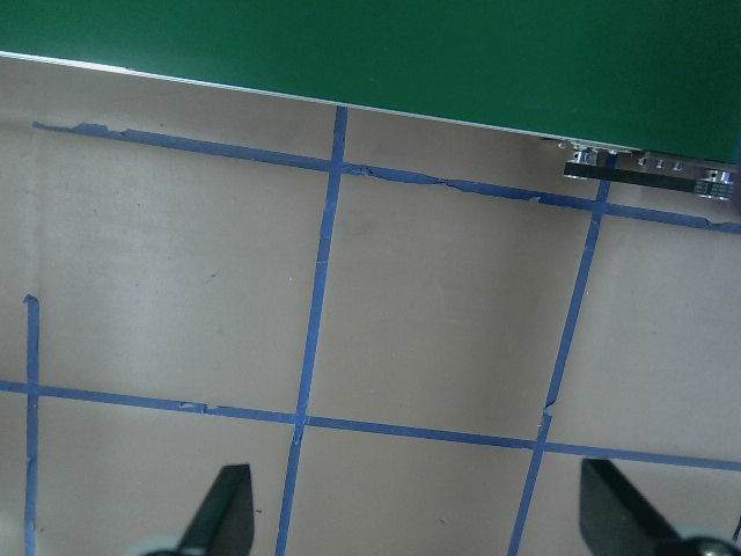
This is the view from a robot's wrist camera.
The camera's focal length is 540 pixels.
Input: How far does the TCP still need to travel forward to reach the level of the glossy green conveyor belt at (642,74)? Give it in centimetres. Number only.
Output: 24.2
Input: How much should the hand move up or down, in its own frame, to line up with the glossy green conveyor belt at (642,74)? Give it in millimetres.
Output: 184 up
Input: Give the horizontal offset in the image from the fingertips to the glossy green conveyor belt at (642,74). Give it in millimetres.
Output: 182 right
